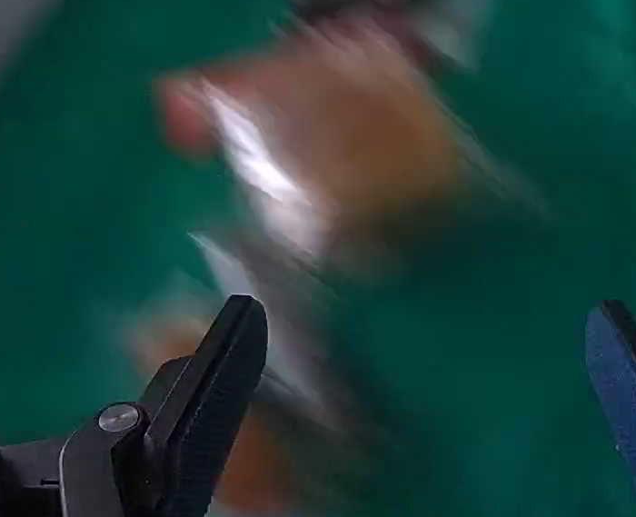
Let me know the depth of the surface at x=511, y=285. around 20.0 centimetres
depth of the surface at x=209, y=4 around 32.8 centimetres
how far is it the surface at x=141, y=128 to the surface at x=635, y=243 around 24.8 centimetres
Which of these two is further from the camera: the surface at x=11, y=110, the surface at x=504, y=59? the surface at x=11, y=110
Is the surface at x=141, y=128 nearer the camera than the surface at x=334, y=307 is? nope
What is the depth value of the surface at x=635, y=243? around 19.3 centimetres
